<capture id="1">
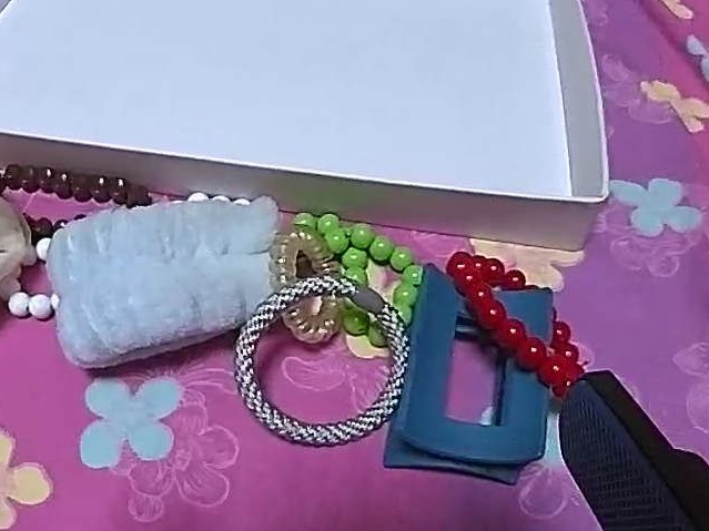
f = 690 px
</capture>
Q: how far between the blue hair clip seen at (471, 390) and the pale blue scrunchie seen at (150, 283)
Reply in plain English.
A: distance from the blue hair clip seen at (471, 390) to the pale blue scrunchie seen at (150, 283) is roughly 0.12 meters
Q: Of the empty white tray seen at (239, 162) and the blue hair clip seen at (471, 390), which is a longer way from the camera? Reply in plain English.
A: Of the empty white tray seen at (239, 162) and the blue hair clip seen at (471, 390), the camera is farther from the empty white tray.
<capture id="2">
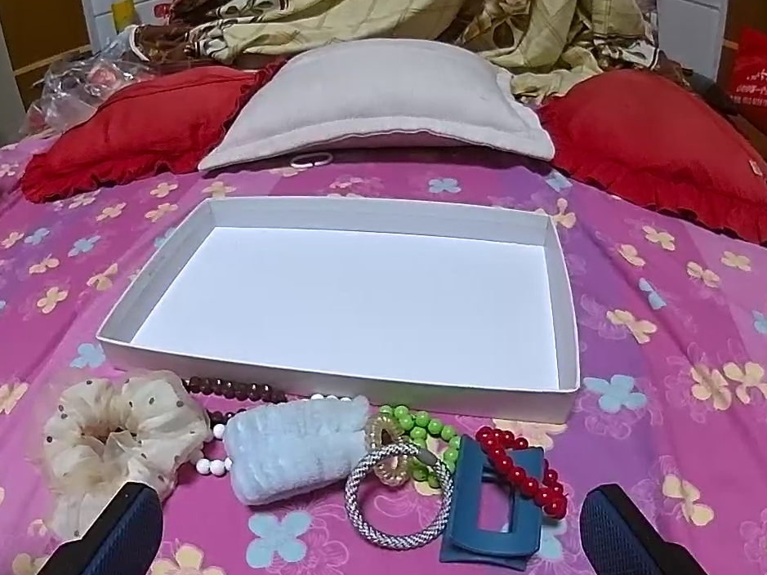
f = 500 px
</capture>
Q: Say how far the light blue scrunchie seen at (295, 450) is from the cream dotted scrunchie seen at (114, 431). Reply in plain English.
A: The segment joining the light blue scrunchie seen at (295, 450) and the cream dotted scrunchie seen at (114, 431) has a length of 0.12 meters.
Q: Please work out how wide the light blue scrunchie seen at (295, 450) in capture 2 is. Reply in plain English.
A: The true width of the light blue scrunchie seen at (295, 450) in capture 2 is 0.05 meters.
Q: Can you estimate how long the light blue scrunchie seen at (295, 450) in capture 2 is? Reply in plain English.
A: Along its longest axis, the light blue scrunchie seen at (295, 450) in capture 2 measures 0.08 meters.
